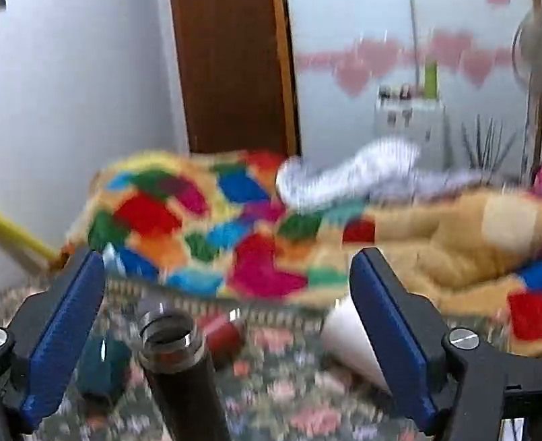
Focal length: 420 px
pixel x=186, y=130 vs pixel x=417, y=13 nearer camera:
Pixel x=417, y=13.
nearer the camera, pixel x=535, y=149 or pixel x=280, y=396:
Pixel x=280, y=396.
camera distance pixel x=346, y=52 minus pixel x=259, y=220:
3.4 feet.
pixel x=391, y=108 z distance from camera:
6.2 feet.
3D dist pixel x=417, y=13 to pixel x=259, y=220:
5.3 feet.
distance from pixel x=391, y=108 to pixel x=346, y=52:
1.6 feet.
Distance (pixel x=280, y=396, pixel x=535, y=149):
6.9 feet.
